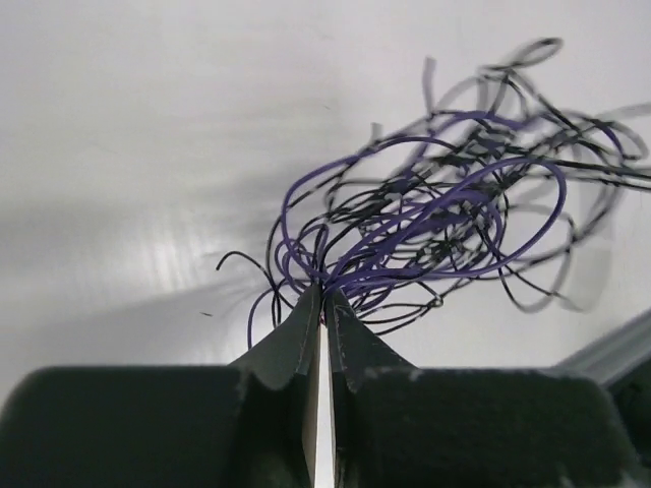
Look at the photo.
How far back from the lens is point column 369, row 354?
8.3 cm
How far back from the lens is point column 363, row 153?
24.8 cm
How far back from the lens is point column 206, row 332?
20.1 cm
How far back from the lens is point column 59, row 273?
17.4 cm
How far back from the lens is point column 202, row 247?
20.2 cm
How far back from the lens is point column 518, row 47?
32.3 cm
